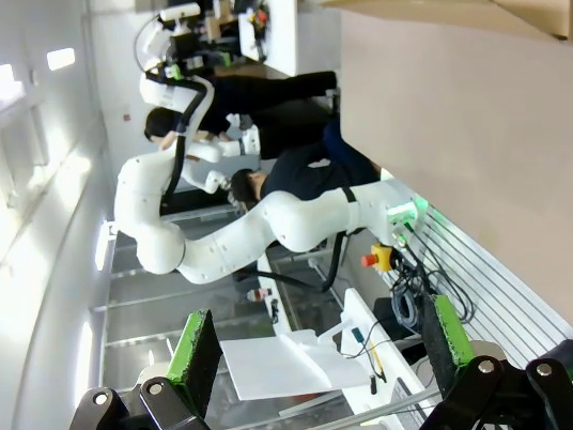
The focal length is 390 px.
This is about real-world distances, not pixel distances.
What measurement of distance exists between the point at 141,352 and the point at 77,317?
0.82m

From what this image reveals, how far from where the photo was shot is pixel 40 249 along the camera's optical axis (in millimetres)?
2443

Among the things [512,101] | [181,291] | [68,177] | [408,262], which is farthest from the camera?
[181,291]

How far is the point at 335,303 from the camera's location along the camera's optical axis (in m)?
3.84

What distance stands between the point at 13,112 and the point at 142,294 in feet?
7.74

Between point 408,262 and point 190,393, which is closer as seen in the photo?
point 190,393

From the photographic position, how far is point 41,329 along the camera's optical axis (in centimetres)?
216.6

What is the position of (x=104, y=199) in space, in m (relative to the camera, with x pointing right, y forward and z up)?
(-2.309, 4.567, 0.204)

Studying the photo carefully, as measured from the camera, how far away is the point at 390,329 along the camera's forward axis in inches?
48.55

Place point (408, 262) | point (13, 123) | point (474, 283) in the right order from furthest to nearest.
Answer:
1. point (13, 123)
2. point (408, 262)
3. point (474, 283)

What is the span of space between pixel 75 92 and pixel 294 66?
11.800ft

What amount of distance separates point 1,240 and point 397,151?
229.1 cm

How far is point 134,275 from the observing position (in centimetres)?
415.9

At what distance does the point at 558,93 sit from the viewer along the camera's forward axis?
384mm

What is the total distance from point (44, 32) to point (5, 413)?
11.217 ft

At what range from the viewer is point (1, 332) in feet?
5.46

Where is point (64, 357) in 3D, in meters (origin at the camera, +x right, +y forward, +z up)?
(-1.616, 2.368, -1.016)

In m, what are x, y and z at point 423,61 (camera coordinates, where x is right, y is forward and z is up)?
(0.249, 0.647, 0.284)

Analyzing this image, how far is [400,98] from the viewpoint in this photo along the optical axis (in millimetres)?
752

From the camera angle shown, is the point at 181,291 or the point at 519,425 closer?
the point at 519,425

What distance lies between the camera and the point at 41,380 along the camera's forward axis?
1.94 metres

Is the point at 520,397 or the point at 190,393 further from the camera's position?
the point at 190,393

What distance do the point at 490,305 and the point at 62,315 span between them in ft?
9.45
